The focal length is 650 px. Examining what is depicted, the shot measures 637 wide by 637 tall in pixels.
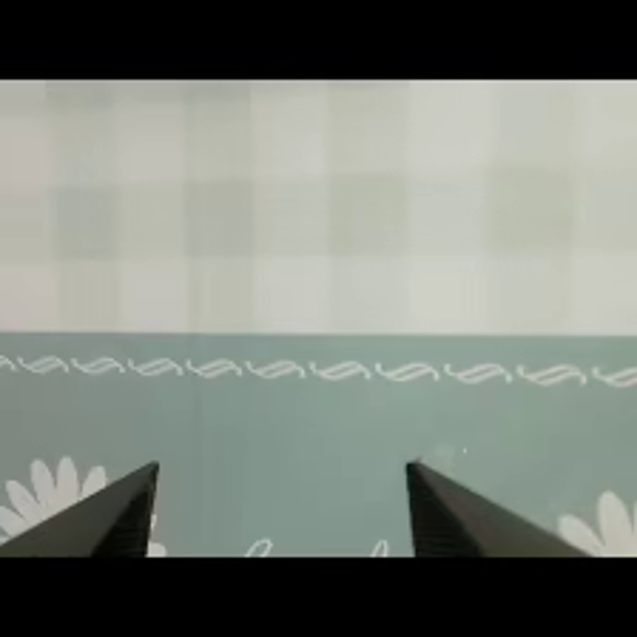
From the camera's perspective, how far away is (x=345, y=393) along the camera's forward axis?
0.353 meters

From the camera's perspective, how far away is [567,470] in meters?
0.326

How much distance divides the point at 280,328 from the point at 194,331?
5.0cm

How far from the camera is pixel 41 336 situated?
39.1 cm

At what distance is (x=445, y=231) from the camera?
33.5 cm

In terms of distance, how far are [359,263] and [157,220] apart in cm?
11.7

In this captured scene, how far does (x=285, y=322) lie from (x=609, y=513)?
18.9 cm

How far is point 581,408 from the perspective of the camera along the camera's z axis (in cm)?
32.4

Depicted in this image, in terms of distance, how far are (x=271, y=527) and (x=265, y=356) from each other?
0.314ft

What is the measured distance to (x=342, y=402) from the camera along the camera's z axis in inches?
13.91

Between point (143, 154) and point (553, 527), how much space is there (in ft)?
0.967

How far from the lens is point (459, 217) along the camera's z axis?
1.091 ft

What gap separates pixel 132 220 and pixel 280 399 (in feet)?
0.437

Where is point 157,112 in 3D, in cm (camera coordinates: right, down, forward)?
(-6.6, -13.5, 36.4)

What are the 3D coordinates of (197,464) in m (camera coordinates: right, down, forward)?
(-0.045, 0.063, 0.373)

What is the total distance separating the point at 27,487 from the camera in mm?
397

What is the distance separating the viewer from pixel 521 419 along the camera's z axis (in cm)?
33.1

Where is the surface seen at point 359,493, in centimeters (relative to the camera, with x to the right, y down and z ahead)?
(4.5, 7.5, 35.3)
